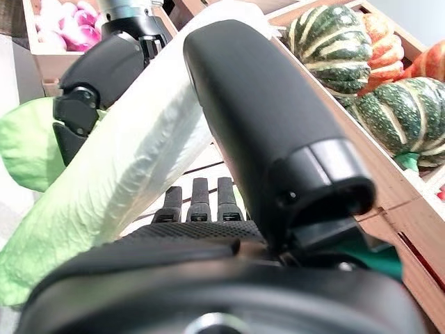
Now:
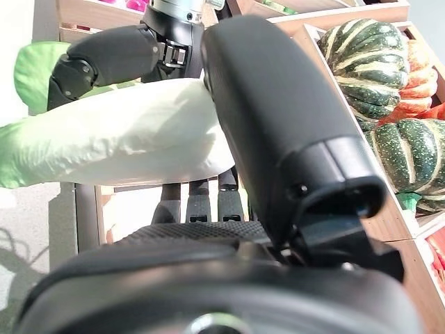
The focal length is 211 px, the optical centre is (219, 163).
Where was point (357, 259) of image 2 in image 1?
on the gripper
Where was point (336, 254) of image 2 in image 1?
on the gripper
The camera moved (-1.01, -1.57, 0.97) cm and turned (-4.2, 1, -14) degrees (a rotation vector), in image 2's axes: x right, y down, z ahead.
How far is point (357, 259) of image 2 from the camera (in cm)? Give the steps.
Same point in image 1: it moves with the camera, so can't triangulate
Depth by eye ~ 5.5 cm
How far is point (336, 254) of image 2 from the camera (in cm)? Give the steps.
Same point in image 1: it moves with the camera, so can't triangulate
Depth by eye ~ 5.5 cm
